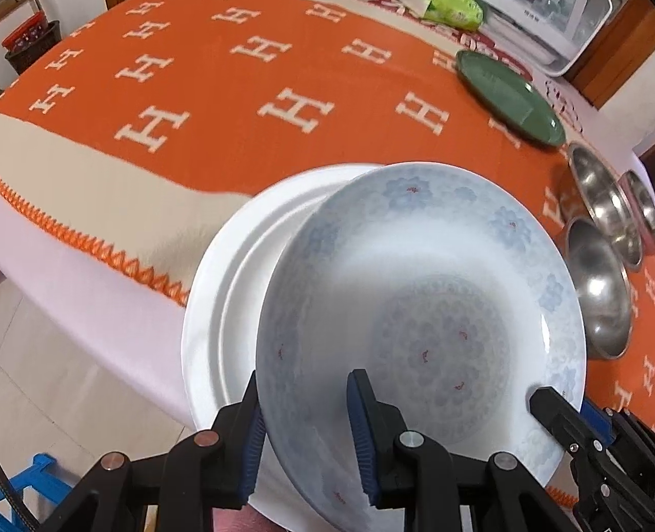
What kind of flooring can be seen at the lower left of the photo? Light-coloured tiles
Tell me how far it is between the plain white plate seen at 221,302 and the blue-flowered deep plate seen at 421,281. I need it in m. 0.097
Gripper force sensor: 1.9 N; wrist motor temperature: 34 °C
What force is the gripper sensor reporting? The gripper sensor is reporting a force of 1.9 N.
The plain white plate seen at 221,302 is how far from the camera, in m? 0.146
Need depth of the blue-flowered deep plate seen at 421,281 from the camera. I need it in m. 0.148
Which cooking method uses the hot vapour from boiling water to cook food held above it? Steaming
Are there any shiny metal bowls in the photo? Yes, there are
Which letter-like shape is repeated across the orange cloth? The letter H
